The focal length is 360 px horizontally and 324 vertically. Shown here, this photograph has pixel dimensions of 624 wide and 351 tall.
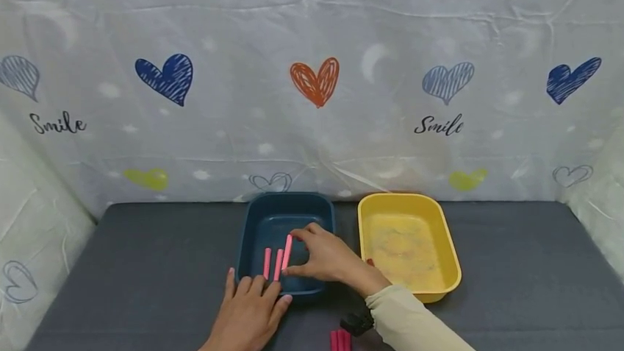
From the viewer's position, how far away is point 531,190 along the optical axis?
0.761 metres

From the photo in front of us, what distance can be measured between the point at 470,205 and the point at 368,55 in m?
0.448

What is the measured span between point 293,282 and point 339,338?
0.143 metres

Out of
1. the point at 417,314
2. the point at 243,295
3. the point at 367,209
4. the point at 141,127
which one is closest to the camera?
the point at 417,314

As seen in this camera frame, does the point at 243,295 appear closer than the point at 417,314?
No

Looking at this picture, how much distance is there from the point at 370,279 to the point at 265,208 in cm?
32.8

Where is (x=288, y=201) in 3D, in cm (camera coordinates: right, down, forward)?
(-4.8, 6.1, 76.2)

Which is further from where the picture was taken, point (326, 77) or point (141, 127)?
point (141, 127)

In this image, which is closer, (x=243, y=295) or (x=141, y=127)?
(x=243, y=295)

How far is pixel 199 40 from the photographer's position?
0.505 meters

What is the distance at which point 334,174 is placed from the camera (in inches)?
26.81

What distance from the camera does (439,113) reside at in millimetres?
599

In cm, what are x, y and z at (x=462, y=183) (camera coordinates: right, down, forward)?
(31.1, 1.7, 72.7)

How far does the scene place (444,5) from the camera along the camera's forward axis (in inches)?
19.10

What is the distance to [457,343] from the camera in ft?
1.349

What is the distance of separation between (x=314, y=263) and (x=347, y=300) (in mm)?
126

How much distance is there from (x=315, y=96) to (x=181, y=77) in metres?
0.188

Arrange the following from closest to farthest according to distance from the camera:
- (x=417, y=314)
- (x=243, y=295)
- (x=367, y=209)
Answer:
(x=417, y=314) < (x=243, y=295) < (x=367, y=209)

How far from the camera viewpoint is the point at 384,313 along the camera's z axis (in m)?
0.449

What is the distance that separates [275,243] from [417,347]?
33.5 cm

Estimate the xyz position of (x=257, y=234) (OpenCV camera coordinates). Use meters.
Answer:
(-0.105, 0.126, 0.699)

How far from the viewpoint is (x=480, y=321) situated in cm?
56.3

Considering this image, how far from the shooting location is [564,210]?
753mm
